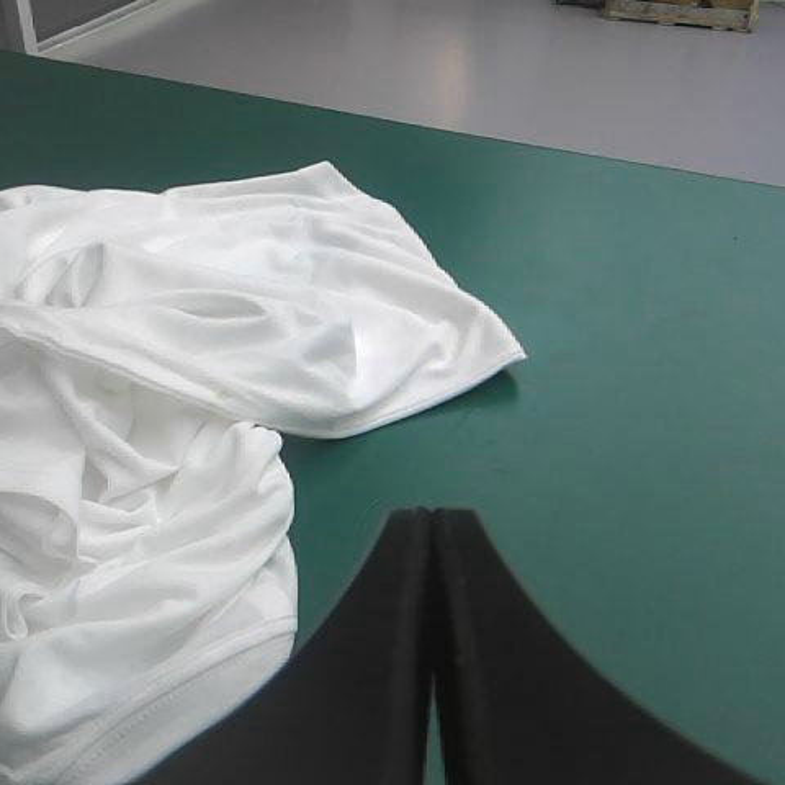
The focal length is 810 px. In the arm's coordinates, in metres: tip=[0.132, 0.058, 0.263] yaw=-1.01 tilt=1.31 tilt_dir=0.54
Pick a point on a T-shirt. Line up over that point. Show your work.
T-shirt: at (143, 362)
Spot straight below the gripper: below the image
Error right in the image ≈ -0.116 m
Error up in the image ≈ 0.208 m
Image right, in the arm's axes = (cos(yaw), sin(yaw)) = (cos(-1.01), sin(-1.01)) = (0.532, -0.847)
Image up, in the arm's axes = (-sin(yaw), cos(yaw)) = (0.847, 0.532)
Move = error right × image right + error up × image up = -0.116 × (0.532, -0.847) + 0.208 × (0.847, 0.532) = (0.114, 0.209) m
Target = tip + move = (0.132, 0.058) + (0.114, 0.209) = (0.246, 0.267) m
Distance to move = √(0.114² + 0.209²) = 0.238 m
Already lined up (within 0.02 m)? 0.238 ≥ 0.02, so no
